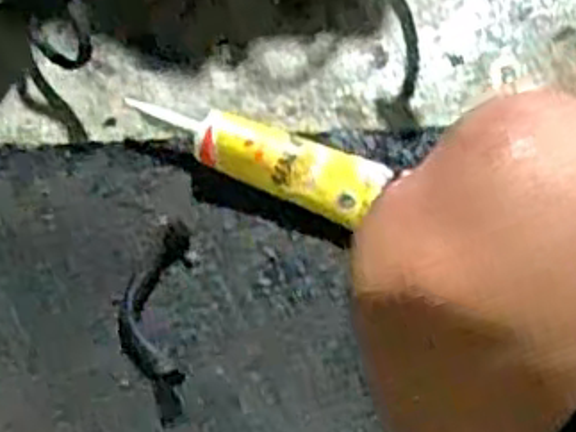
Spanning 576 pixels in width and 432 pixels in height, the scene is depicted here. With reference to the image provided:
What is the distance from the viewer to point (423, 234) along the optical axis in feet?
1.03

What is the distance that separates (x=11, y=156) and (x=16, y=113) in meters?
0.03

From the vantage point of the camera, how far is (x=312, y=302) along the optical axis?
70.3 centimetres

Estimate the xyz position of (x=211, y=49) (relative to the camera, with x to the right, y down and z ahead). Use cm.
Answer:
(-6.1, -13.3, 79.1)

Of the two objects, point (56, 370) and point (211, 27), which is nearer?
point (56, 370)

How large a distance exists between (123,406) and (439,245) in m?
0.43

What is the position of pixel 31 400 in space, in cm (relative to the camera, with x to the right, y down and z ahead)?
(-17.9, 12.8, 69.9)

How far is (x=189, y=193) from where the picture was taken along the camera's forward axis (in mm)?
737

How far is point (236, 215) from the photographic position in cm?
72.0

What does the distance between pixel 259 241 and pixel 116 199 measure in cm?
11.5

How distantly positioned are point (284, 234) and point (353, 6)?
8.21 inches

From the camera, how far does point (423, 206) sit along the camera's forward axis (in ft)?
1.04

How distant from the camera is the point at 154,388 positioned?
698 mm

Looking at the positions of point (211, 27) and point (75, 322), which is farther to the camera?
point (211, 27)

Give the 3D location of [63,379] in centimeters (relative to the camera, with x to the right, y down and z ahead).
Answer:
(-15.7, 11.4, 70.3)

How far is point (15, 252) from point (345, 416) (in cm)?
27.0

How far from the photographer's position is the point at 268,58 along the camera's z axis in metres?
0.78

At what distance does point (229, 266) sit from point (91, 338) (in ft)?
0.36

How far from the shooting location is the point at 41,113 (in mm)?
771

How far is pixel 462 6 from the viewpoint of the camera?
78.6cm

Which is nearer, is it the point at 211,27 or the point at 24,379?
the point at 24,379
